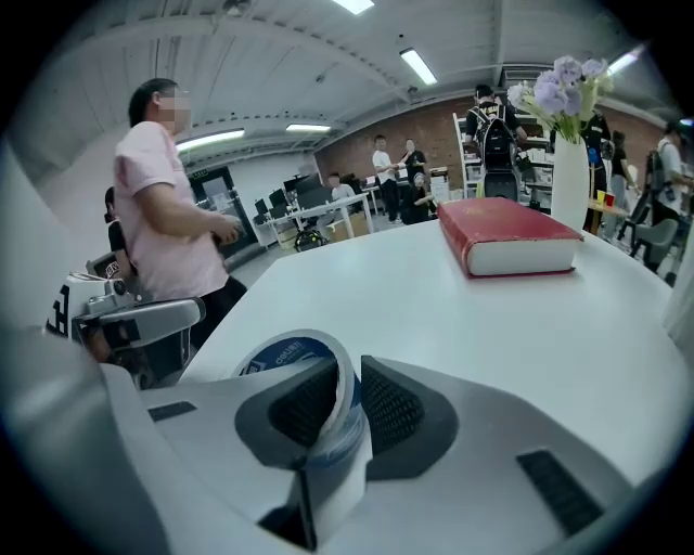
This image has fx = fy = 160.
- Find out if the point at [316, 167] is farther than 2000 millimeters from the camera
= Yes.
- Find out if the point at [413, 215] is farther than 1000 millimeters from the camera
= Yes.
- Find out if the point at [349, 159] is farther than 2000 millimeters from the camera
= Yes.
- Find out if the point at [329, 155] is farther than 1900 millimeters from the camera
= Yes.
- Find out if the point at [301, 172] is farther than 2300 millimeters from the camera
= Yes.
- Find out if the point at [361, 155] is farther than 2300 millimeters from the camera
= Yes.
